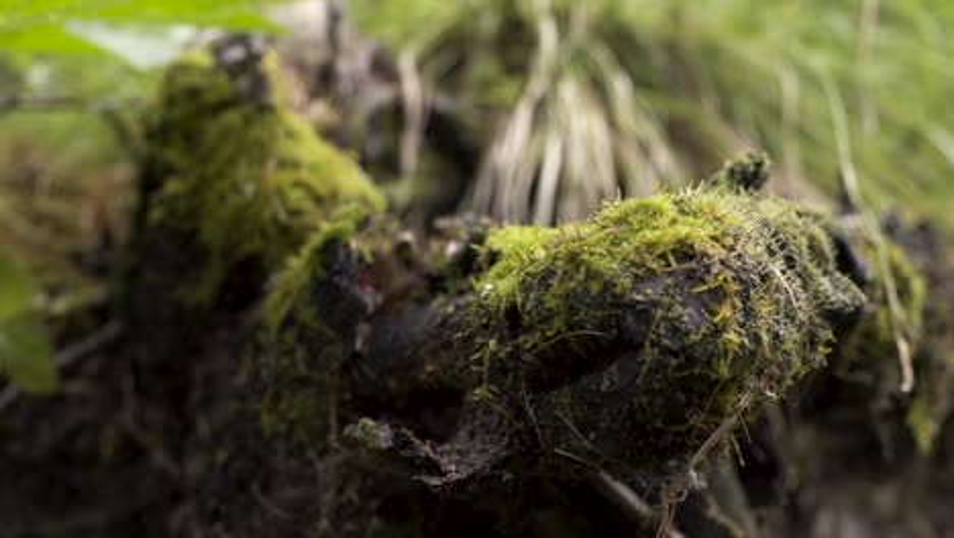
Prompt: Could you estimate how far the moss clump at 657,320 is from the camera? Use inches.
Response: roughly 17.8 inches

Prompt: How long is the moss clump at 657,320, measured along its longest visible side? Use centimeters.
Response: roughly 13.5 centimeters

